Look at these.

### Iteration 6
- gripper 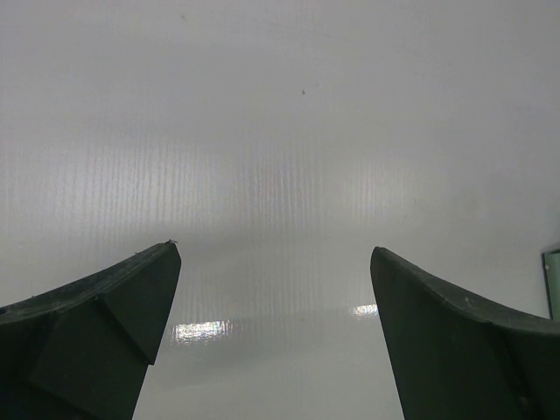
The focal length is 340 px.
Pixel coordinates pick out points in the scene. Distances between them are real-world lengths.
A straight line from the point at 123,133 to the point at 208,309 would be 5.6 inches long.
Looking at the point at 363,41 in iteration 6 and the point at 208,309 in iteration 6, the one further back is the point at 363,41 in iteration 6.

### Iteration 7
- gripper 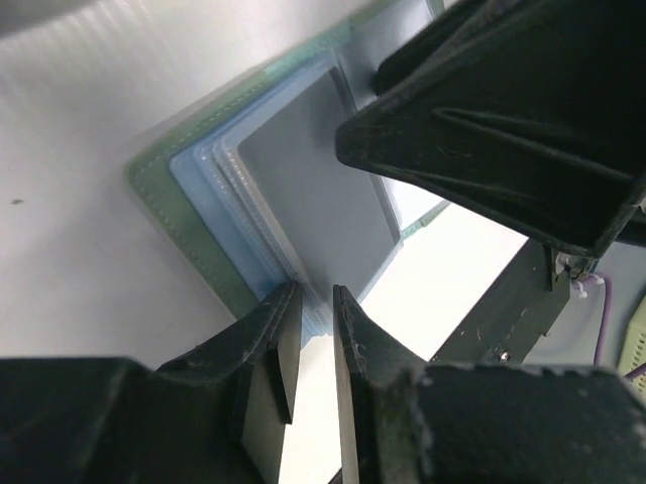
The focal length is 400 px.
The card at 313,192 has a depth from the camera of 5.8 inches.
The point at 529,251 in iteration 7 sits 12.4 inches from the camera.
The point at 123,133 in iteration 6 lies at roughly 9.6 inches from the camera.
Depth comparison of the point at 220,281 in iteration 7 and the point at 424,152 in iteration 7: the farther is the point at 220,281 in iteration 7.
